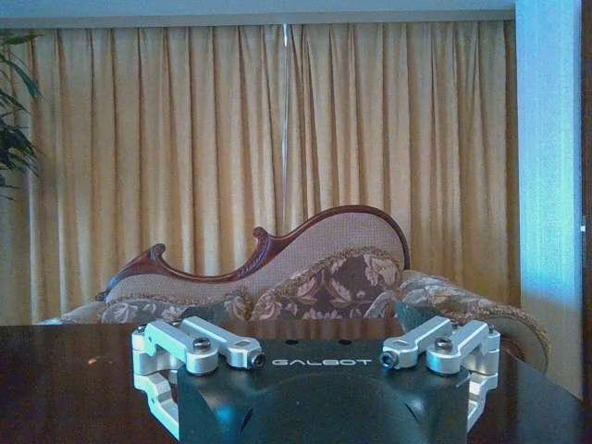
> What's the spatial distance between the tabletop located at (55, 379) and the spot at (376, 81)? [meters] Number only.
2.50
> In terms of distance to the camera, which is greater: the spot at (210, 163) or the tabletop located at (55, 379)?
spot at (210, 163)
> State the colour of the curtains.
The curtains are a golden beige.
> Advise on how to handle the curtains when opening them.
Grip the fabric gently near its edge and slide it sideways slowly, without tugging downward.
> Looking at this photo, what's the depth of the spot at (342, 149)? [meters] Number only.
2.51
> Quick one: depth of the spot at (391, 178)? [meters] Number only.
2.51
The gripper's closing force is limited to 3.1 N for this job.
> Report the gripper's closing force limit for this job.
The closing force limit is 3.1 N.
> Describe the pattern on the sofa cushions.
Pale leaves and flowers
